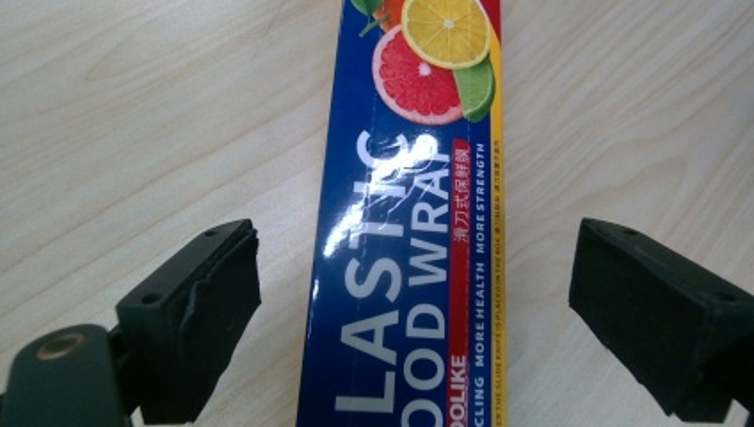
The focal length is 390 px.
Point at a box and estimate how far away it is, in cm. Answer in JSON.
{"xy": [404, 347], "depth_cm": 9.2}
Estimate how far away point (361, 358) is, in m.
0.09
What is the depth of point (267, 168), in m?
0.15
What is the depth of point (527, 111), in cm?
17.6
